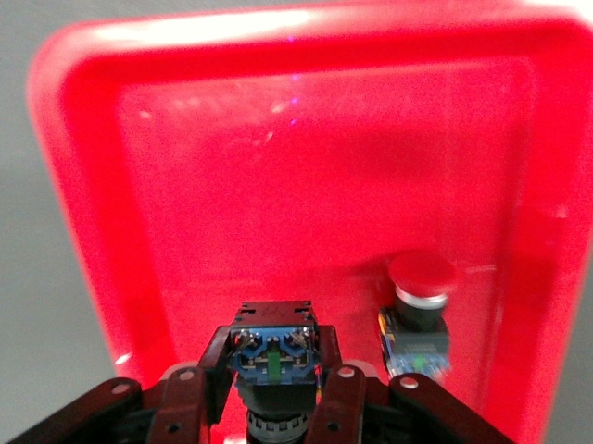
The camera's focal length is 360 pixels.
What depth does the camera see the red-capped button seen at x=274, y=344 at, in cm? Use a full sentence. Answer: In this image, the depth of the red-capped button seen at x=274, y=344 is roughly 14 centimeters.
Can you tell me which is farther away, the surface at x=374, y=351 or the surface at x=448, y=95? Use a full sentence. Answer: Of the surface at x=374, y=351 and the surface at x=448, y=95, the one farther from the camera is the surface at x=374, y=351.
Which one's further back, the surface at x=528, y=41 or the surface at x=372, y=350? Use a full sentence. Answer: Of the surface at x=528, y=41 and the surface at x=372, y=350, the more distant from the viewpoint is the surface at x=372, y=350.
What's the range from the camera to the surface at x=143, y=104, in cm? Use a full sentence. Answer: The range from the camera to the surface at x=143, y=104 is 19 centimeters.
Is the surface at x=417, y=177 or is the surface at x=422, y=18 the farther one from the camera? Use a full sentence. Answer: Seen from the camera, of the surface at x=417, y=177 and the surface at x=422, y=18 the further one is the surface at x=417, y=177.
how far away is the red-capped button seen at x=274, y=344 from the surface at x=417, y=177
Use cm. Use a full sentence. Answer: Taking depth into account, the surface at x=417, y=177 and the red-capped button seen at x=274, y=344 are 12 centimeters apart.
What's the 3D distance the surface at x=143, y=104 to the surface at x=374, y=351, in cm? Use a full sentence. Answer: distance from the surface at x=143, y=104 to the surface at x=374, y=351 is roughly 21 centimeters
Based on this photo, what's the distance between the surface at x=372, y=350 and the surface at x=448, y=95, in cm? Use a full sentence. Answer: The actual distance between the surface at x=372, y=350 and the surface at x=448, y=95 is close to 17 centimeters.
